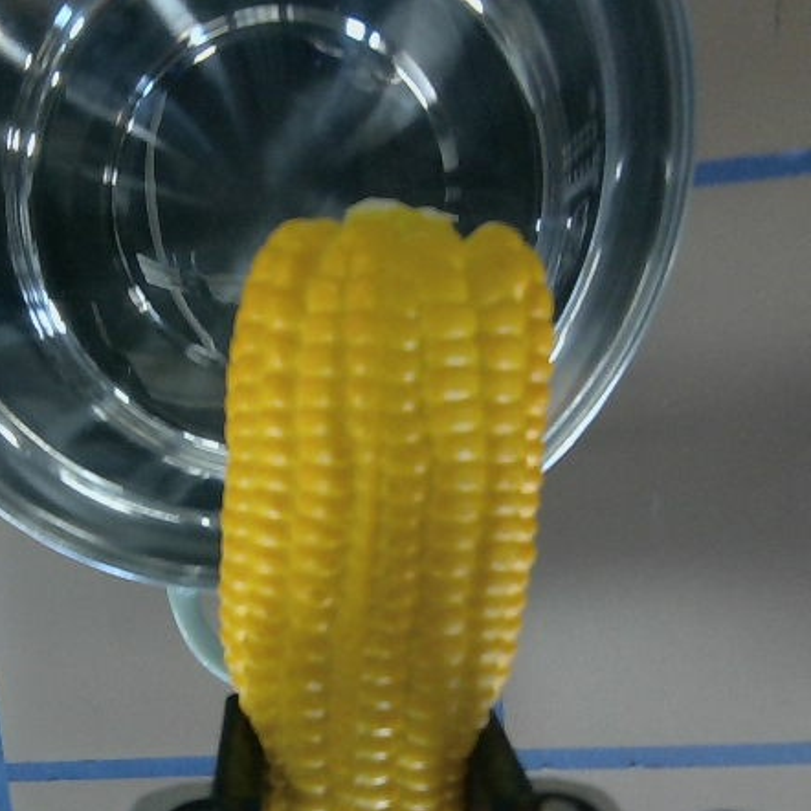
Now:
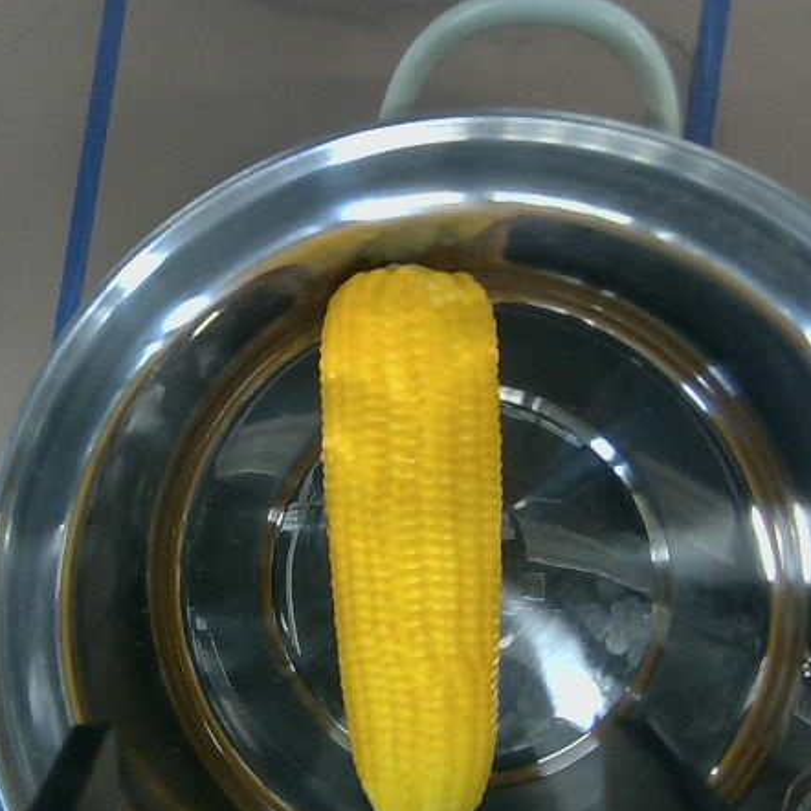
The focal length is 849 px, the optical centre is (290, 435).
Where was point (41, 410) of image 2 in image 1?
out of view
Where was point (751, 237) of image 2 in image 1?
out of view
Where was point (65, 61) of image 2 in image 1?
out of view
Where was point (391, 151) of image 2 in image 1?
out of view
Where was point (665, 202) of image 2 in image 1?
out of view
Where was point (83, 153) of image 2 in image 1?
out of view
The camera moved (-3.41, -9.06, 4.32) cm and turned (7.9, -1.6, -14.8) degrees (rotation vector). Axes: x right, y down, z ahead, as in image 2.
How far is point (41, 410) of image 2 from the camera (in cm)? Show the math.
Match in image 1: out of view, so can't triangulate
Depth by eye ≈ 21.5 cm
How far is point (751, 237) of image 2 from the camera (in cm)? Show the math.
Match in image 1: out of view, so can't triangulate
Depth by eye ≈ 18.9 cm
